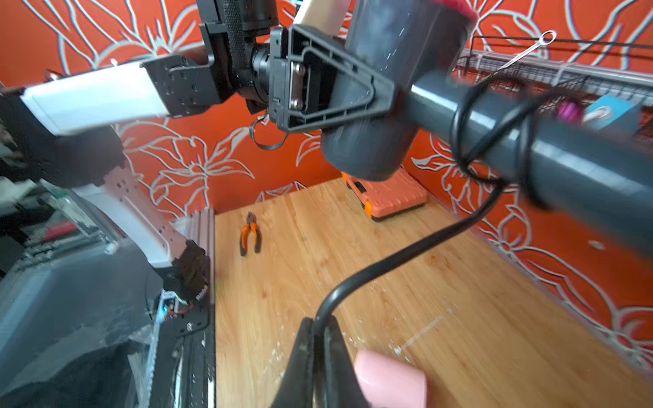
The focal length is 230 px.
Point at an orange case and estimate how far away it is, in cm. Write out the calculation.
Location: (386, 197)
Opposite edges: (358, 197), (425, 191)
Size in the image = sqrt((425 - 358)^2 + (197 - 191)^2) = 67 px
Physical size ≈ 20.8 cm
Depth = focal length * physical size / size in the image = 230 * 20.8 / 67 = 71.4 cm
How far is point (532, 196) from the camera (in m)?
0.104
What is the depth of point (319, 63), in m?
0.155
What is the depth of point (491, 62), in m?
0.486
